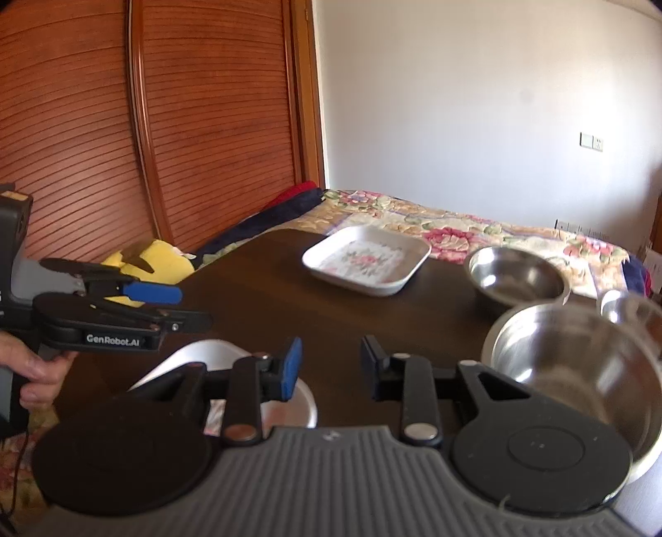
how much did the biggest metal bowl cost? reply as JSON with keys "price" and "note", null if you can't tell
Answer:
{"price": null, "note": "can't tell the price from the photo"}
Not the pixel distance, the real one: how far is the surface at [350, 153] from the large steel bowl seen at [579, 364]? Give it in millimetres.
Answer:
approximately 2155 millimeters
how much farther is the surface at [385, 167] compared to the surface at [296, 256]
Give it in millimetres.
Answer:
approximately 1607 millimeters
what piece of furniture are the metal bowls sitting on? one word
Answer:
Table
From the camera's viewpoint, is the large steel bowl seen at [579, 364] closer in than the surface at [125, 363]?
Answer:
yes
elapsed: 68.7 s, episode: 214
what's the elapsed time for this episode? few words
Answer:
68.7 s elapsed
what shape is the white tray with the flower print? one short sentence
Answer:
It's roughly rectangular with rounded corners.
